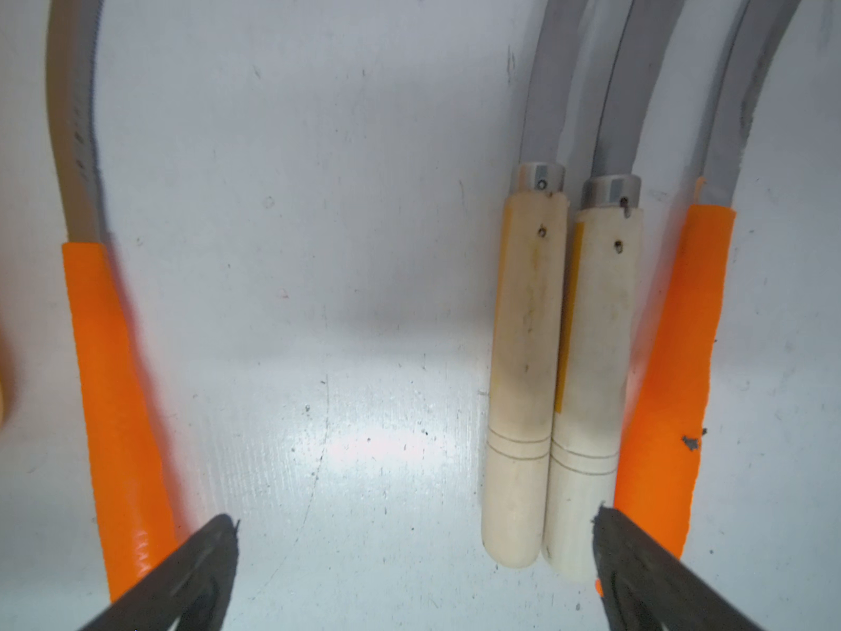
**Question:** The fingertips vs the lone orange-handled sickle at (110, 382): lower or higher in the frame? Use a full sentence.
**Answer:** The fingertips are lower in the frame.

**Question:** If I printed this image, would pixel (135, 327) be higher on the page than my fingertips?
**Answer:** Yes.

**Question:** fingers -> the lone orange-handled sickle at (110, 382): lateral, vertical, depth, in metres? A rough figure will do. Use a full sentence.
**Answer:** For the jaws to reach the lone orange-handled sickle at (110, 382), they need to travel 0.11 meters to the left, 0.01 meters up and 0.05 meters forward.

